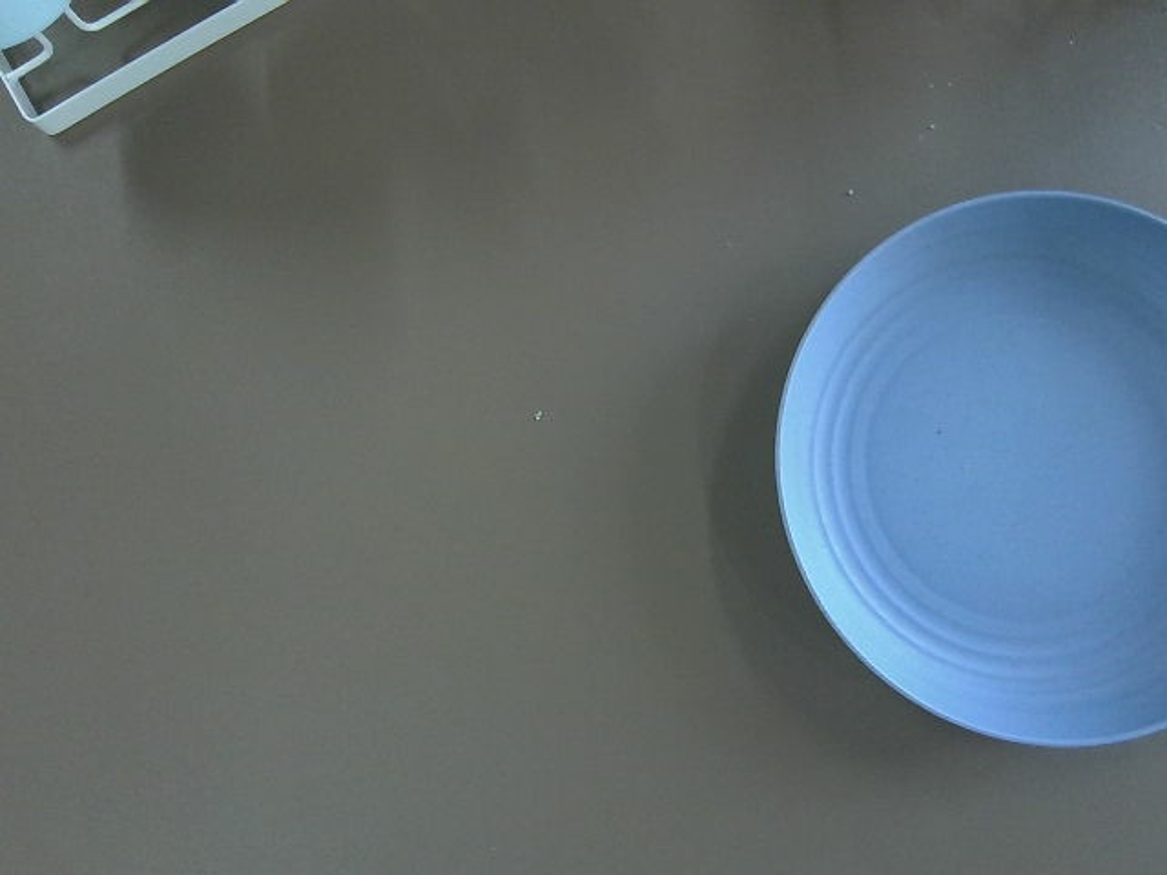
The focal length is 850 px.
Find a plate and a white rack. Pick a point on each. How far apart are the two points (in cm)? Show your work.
Plate: pixel (970, 454), depth ≈ 36.5 cm
White rack: pixel (208, 28), depth ≈ 38.4 cm
Gap in the image plane ≈ 38.9 cm
Depth gap = 38.4 − 36.5 = 1.9 cm
Total distance = √(gap in the image plane² + depth gap²) = √(38.9² + 1.9²) = 38.9 cm
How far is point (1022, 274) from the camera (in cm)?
36.9
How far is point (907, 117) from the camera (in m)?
0.385
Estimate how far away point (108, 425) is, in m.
0.372
